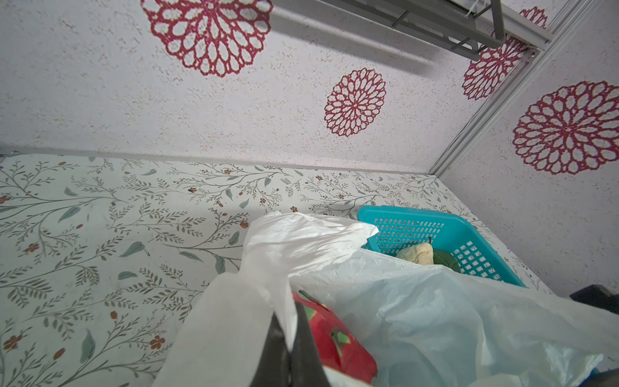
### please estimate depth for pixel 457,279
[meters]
0.234m.

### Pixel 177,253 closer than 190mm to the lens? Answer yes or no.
No.

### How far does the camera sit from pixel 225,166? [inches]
20.2in.

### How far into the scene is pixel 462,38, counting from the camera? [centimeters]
40.1cm.

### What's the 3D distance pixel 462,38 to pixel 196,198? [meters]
0.577m.

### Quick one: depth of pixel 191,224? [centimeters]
38.1cm.

